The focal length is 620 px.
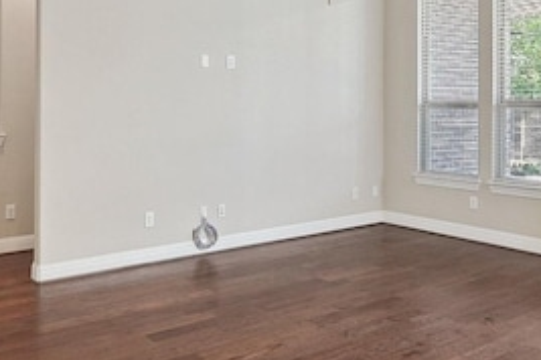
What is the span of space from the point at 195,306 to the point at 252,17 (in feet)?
9.06

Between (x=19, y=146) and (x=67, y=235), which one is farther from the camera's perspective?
(x=19, y=146)

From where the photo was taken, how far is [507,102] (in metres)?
5.81

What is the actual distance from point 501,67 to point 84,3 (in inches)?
151

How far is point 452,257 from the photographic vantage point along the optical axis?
5516 mm

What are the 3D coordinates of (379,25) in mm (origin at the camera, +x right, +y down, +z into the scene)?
(1209, -1730, 6742)

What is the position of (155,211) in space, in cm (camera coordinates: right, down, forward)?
(-97, 24, 525)

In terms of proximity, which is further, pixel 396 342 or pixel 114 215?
pixel 114 215

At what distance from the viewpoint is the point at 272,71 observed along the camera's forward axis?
5.88 meters

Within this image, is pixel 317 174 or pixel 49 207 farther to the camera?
pixel 317 174

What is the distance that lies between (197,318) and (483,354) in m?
1.67

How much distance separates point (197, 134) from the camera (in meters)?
5.43

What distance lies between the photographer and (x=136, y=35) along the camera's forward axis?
4946mm

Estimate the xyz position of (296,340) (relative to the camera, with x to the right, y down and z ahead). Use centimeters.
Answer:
(14, 89, 365)

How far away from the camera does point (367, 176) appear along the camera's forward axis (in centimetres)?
684

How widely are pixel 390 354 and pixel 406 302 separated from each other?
0.92 m

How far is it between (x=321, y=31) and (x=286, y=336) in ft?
11.5

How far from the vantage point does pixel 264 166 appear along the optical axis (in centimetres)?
593

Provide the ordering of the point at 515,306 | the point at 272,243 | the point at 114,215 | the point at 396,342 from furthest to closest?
the point at 272,243, the point at 114,215, the point at 515,306, the point at 396,342

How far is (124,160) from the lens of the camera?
502 cm

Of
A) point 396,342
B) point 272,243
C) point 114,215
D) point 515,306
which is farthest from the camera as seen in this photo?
point 272,243

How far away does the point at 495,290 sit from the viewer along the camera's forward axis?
15.1 feet

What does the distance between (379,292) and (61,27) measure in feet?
9.98
